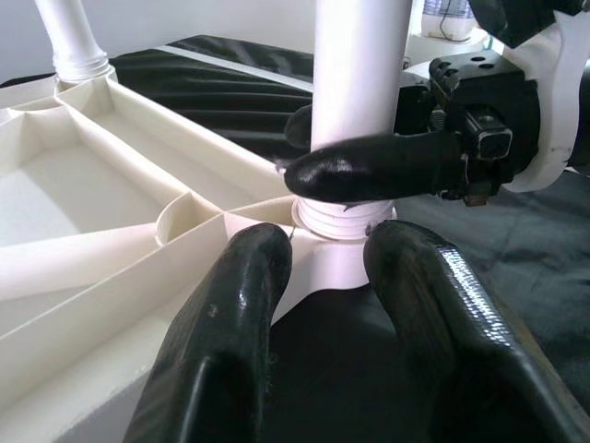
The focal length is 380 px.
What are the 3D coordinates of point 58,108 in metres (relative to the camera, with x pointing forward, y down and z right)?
(0.285, -0.087, -0.187)

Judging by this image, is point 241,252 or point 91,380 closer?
point 241,252

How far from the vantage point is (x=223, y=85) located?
0.449m

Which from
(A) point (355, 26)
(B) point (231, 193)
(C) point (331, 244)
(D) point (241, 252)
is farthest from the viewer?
(B) point (231, 193)

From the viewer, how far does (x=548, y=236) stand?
0.253 meters

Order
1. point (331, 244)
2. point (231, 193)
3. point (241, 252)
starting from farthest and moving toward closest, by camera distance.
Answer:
point (231, 193), point (331, 244), point (241, 252)

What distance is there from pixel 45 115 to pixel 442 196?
0.960 feet

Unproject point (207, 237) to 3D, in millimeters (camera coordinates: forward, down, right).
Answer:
(188, 8, -47)

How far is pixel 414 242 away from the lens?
76mm

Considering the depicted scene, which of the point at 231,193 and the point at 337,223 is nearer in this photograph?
the point at 337,223

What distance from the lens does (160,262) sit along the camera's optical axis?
0.565ft

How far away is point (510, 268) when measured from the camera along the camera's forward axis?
9.12 inches

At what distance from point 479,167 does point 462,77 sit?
0.120 ft

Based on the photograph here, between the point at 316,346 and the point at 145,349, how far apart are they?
0.264ft

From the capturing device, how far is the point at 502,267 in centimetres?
23.2

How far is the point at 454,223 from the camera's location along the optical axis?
0.263m

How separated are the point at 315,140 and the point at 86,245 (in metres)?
0.133

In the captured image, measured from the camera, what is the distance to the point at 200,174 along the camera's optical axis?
10.30 inches

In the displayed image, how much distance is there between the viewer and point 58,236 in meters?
0.214

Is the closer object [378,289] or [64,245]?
[378,289]

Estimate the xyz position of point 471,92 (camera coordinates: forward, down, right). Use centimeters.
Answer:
(14.5, -5.0, 6.7)

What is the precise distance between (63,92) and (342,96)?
0.272 m
